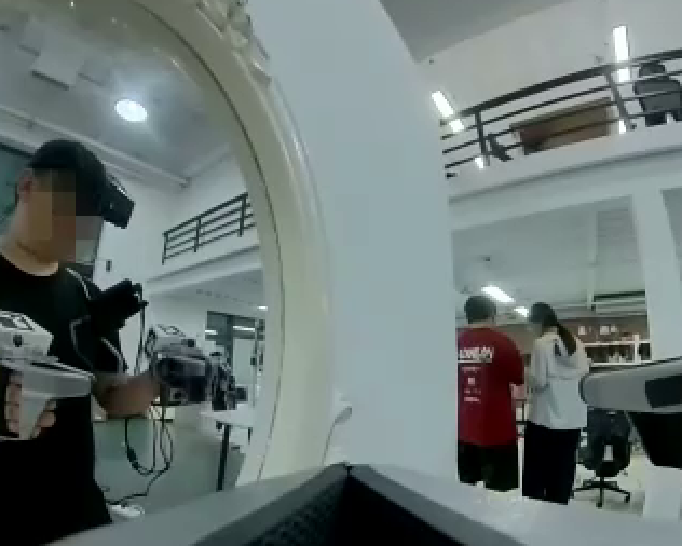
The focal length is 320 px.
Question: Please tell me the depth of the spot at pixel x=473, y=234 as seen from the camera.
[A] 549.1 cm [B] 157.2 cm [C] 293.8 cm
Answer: [C] 293.8 cm

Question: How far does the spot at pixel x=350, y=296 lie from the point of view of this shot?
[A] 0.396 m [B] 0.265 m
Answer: [A] 0.396 m

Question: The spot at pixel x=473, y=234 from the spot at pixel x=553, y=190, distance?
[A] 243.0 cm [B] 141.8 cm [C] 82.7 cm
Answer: [C] 82.7 cm

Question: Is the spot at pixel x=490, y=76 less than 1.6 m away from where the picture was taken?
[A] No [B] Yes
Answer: [A] No

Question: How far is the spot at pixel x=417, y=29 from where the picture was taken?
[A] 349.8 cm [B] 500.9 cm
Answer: [A] 349.8 cm

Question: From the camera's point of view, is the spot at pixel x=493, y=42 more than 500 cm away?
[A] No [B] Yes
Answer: [A] No

